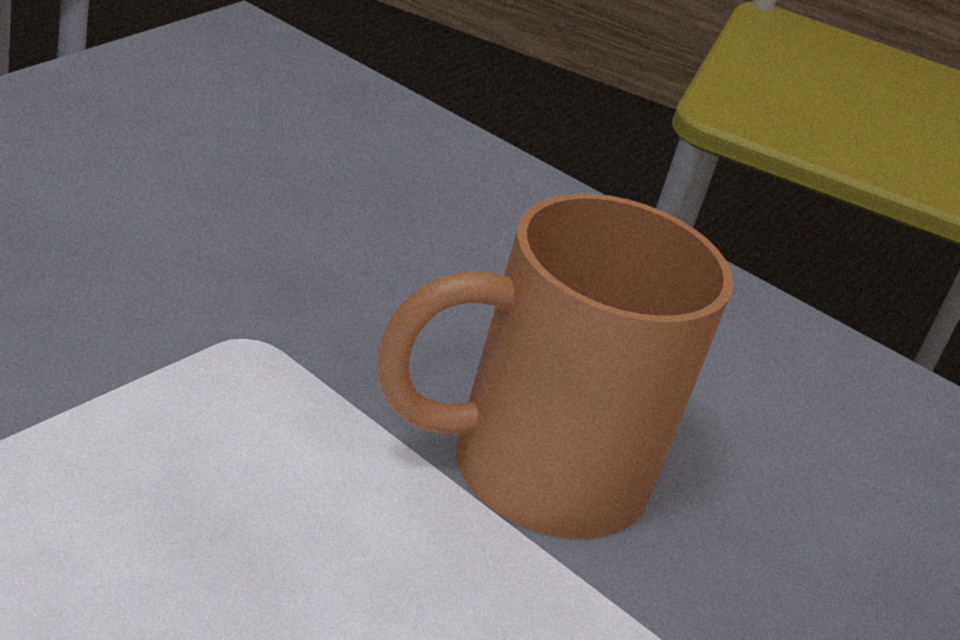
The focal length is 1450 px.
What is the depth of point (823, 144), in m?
1.55
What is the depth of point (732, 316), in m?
0.61
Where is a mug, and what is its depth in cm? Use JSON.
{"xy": [572, 361], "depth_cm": 43.6}
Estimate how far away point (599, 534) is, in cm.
47.8
